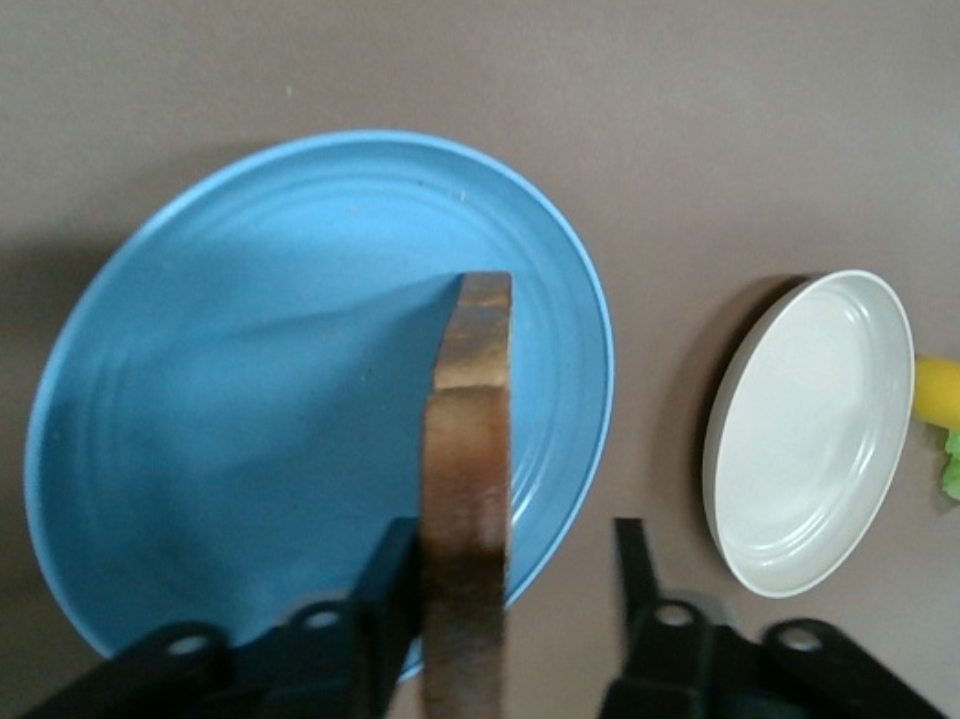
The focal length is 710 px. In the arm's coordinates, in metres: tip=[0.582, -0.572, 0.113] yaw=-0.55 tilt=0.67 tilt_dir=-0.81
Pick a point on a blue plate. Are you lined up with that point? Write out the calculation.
Blue plate: pixel (221, 455)
Where the gripper would land if lowered straight down: (342, 407)
Error right in the image ≈ -0.041 m
Error up in the image ≈ -0.004 m
Image right, in the arm's axes = (cos(yaw), sin(yaw)) = (cos(-0.55), sin(-0.55)) = (0.853, -0.523)
Image up, in the arm's axes = (-sin(yaw), cos(yaw)) = (0.523, 0.853)
Move = error right · image right + error up · image up = -0.041 · (0.853, -0.523) + (-0.004) · (0.523, 0.853) = (-0.037, 0.018) m
New position = tip + move = (0.582, -0.572) + (-0.037, 0.018) = (0.545, -0.554) m
Length of the move = √((-0.037)² + 0.018²) = 0.041 m
Lined up (within 0.02 m)? 0.041 ≥ 0.02, so no
